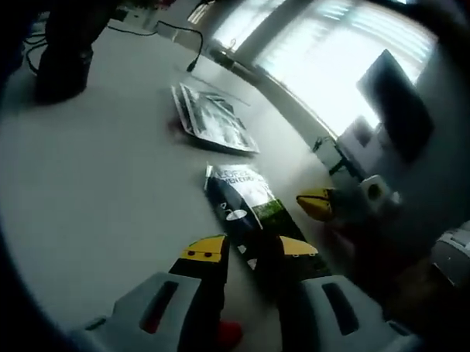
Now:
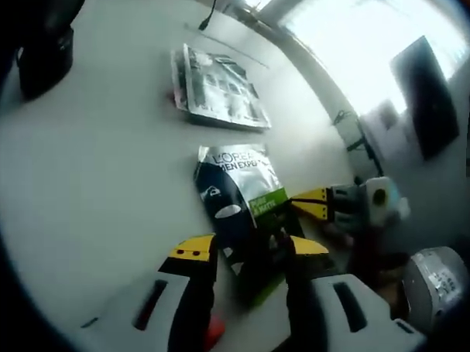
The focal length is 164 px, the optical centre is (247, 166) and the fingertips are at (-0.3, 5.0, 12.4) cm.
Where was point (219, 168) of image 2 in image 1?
[223, 181]
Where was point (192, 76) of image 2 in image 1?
[192, 108]
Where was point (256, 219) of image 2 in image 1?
[261, 222]
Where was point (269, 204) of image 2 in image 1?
[268, 211]
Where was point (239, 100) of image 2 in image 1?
[231, 130]
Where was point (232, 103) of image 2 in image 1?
[226, 132]
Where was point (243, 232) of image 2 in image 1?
[252, 232]
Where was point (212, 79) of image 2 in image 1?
[208, 112]
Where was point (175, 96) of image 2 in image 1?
[182, 122]
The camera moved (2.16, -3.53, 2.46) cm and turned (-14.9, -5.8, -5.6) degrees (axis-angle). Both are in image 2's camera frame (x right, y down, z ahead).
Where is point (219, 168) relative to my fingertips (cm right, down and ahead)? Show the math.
Match in image 1: (223, 181)
Lens distortion: small
Corrected for the turn = (223, 181) rotated by (14.9, 5.8, 5.6) degrees = (240, 137)
Shift in y = 137 - 168 = -31 px
Pixels from centre = 137 - 166 = -29 px
Depth = (focal length * move down - pixels from centre * move ahead) / shift = (164 * (-3.53) - (-29) * 2.46) / (-31) = (-578.92 - (-71.34)) / (-31) = -507.58 / (-31) = 16.4 cm
Right of the camera = (x - centre x) * depth / focal length = (219 - 247) * 16.4 / 164 = -2.8 cm
Down from the camera = (y - centre y) * depth / focal length = (168 - 166) * 16.4 / 164 = 0.2 cm
From the fingertips = (right, down, depth) - fingertips = (-2.8, 0.2, 16.4) - (-0.3, 5.0, 12.4) = (-2.5, -4.8, 4.0) cm
Would the fingertips close on that exact spot? no
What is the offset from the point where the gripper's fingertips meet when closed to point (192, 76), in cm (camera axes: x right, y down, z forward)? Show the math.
Match in image 1: (192, 108)
Lens distortion: too large to triangulate
Depth by eye ≈ 18.6 cm
Right of the camera ≈ -7.3 cm
Down from the camera ≈ -12.1 cm
From the fingertips = (right, down, depth) - fingertips = (-7.3, -12.1, 18.6) - (-0.3, 5.0, 12.4) = (-7.0, -17.1, 6.2) cm
Would the fingertips close on that exact spot? no
